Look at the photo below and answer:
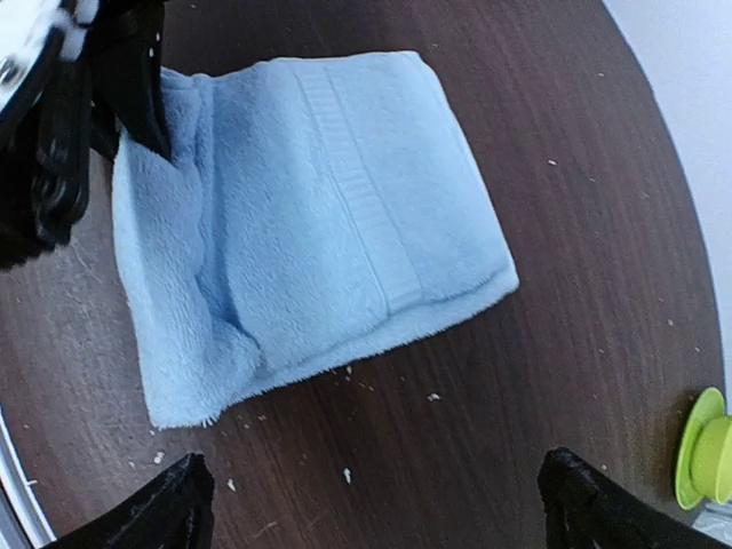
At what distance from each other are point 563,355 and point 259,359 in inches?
8.48

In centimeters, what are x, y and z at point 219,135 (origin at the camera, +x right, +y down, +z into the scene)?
(-8.0, -7.2, 18.4)

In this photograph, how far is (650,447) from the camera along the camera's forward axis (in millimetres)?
294

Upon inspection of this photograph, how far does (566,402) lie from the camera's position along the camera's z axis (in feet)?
0.844

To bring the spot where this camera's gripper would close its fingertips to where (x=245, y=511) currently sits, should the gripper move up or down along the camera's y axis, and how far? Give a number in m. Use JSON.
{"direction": "down", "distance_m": 0.075}

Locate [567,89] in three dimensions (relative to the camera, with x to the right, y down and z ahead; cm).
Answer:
(18.9, -17.5, 31.2)

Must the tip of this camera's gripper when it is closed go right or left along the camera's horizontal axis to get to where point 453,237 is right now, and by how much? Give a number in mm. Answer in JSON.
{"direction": "right", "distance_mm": 44}

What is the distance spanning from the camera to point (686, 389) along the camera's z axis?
32.8 centimetres

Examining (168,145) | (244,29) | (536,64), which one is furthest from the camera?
(536,64)

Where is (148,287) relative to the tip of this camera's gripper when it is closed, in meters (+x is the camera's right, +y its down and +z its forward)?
(-0.090, -0.048, 0.043)

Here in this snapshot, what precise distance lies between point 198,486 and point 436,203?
182 mm

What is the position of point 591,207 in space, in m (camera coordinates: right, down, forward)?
(0.190, -0.056, 0.295)

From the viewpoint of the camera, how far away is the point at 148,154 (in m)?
0.144

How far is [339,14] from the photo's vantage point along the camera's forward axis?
238 millimetres

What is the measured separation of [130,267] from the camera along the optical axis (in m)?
0.135

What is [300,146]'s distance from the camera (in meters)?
0.193

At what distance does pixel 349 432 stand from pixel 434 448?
5.6cm

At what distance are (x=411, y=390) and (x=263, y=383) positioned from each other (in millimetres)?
84

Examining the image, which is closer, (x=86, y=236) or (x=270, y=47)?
(x=86, y=236)

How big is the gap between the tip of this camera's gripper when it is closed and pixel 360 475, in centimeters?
12.4

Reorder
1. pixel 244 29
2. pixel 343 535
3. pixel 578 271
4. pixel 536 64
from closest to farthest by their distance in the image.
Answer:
pixel 343 535 → pixel 244 29 → pixel 578 271 → pixel 536 64

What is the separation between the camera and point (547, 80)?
0.994ft

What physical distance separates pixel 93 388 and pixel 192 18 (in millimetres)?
234

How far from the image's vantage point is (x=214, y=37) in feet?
0.672

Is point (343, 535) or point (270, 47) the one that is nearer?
point (343, 535)

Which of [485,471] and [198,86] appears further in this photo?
[485,471]

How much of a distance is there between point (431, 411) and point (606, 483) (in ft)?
0.518
